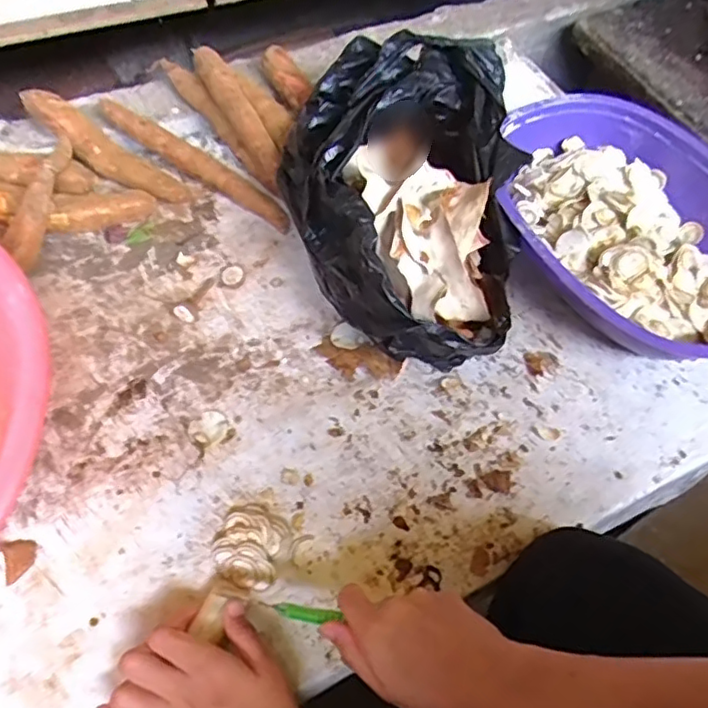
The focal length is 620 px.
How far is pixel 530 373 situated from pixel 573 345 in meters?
0.053

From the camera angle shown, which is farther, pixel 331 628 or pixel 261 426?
pixel 261 426

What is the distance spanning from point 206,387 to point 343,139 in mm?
244

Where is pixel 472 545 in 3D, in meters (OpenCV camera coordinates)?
(0.087, 0.141, 0.457)

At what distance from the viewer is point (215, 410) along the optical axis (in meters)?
0.507

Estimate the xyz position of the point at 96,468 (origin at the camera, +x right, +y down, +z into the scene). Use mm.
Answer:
(-199, 89, 481)

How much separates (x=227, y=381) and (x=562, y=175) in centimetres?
36.6

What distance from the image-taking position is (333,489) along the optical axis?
474 mm

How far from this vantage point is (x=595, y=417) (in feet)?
1.681

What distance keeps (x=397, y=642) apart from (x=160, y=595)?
17.5 cm

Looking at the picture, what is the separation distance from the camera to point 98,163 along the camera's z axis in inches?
24.59

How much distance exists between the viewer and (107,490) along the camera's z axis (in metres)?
0.471

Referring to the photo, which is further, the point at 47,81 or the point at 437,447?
the point at 47,81

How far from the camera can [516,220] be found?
0.527 m

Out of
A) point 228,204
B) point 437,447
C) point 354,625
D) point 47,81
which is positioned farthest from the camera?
point 47,81

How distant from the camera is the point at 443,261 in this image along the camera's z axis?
496mm

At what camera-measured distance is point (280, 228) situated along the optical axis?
608mm

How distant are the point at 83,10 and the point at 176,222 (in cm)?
31.6

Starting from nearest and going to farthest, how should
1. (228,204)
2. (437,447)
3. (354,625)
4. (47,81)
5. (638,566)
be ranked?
1. (354,625)
2. (638,566)
3. (437,447)
4. (228,204)
5. (47,81)

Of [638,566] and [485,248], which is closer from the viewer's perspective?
[638,566]

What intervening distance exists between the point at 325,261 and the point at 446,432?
169mm

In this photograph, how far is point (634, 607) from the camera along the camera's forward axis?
421 millimetres

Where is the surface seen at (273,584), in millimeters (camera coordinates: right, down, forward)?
(-56, 161, 433)
